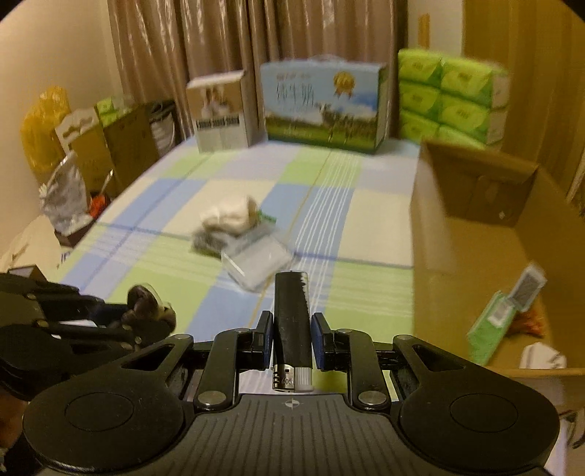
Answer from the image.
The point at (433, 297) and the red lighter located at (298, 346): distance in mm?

I can't find the red lighter in this picture.

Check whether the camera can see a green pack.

Yes.

